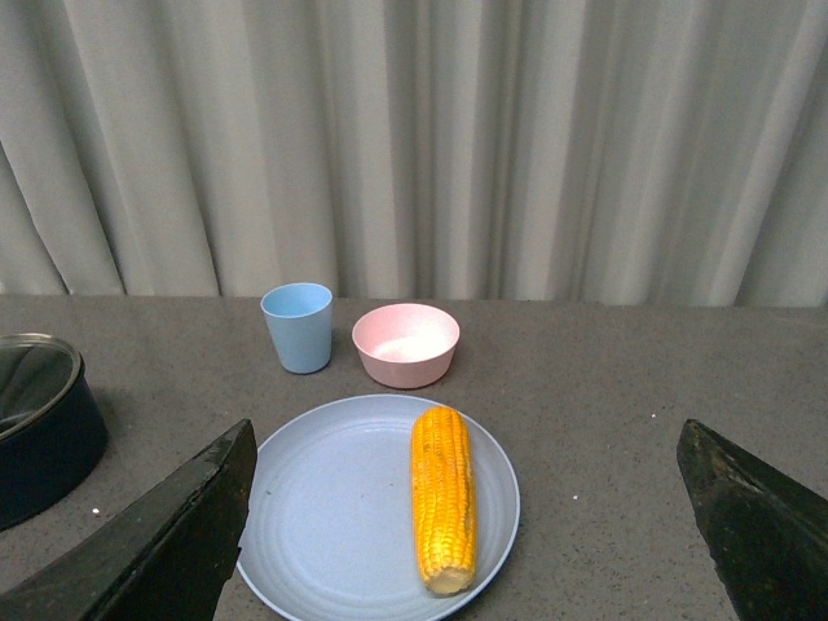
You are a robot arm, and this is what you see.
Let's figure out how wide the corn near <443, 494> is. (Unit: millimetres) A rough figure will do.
48 millimetres.
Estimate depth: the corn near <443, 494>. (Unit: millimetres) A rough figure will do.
373 millimetres.
